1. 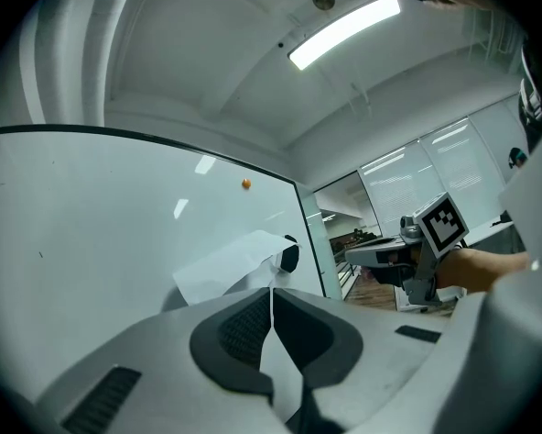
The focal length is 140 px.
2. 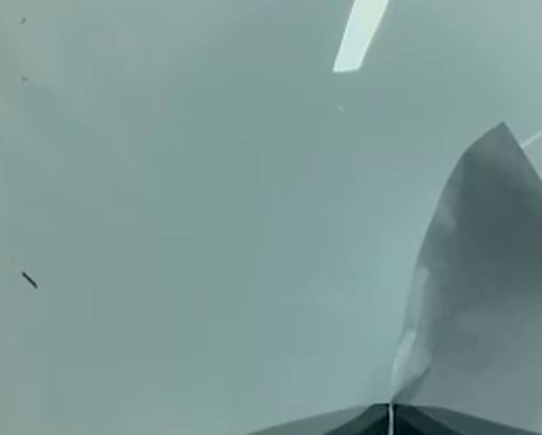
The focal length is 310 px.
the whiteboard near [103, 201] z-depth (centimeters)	14.6
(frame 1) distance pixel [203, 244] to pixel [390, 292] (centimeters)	360.5
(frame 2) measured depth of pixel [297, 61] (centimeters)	16.7
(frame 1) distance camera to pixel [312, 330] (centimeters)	6.2
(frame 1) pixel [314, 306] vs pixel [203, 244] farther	pixel [203, 244]
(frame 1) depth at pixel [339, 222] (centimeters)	276.7
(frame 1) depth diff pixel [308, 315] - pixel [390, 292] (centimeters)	-207.6
